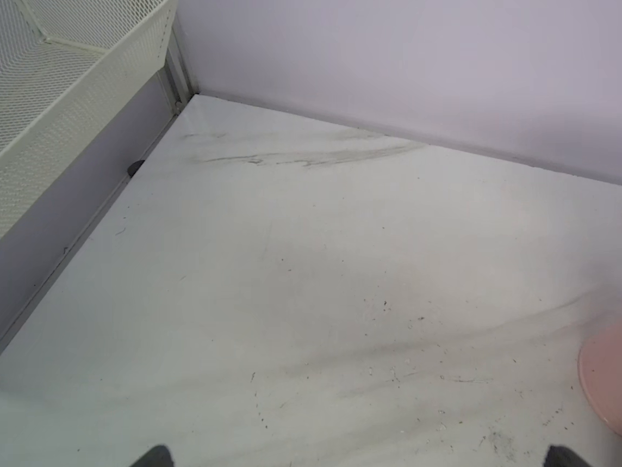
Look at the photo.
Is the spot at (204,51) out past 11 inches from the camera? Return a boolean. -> True
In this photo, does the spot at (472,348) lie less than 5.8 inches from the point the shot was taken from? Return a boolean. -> False
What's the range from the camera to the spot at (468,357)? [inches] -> 11.7
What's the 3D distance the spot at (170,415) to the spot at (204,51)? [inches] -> 16.3
